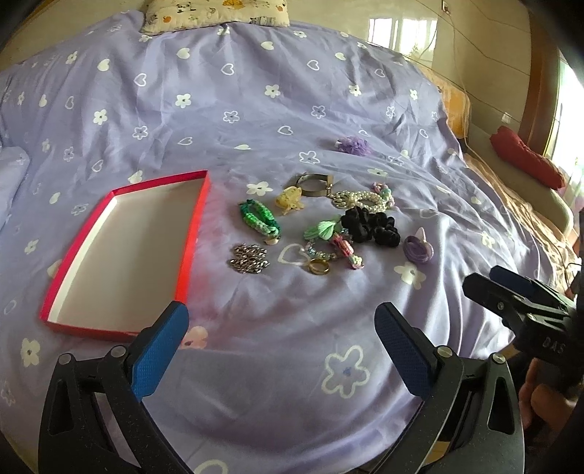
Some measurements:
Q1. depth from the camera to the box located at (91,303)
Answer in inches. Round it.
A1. The distance between the lens and the box located at (91,303) is 8 inches.

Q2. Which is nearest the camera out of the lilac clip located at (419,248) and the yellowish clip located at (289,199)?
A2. The lilac clip located at (419,248) and the yellowish clip located at (289,199) differ in depth, and the closer of them is the lilac clip.

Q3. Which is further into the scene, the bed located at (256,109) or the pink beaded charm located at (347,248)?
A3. Of the bed located at (256,109) and the pink beaded charm located at (347,248), the one farther from the camera is the bed.

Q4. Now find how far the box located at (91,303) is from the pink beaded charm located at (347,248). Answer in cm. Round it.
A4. A string stretched from the pink beaded charm located at (347,248) to the box located at (91,303) would measure 32 centimeters.

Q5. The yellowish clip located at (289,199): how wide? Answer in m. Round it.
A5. The true width of the yellowish clip located at (289,199) is 0.04 meters.

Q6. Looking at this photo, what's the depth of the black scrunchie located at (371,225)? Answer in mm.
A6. From where the picture was taken, the black scrunchie located at (371,225) is about 290 millimeters away.

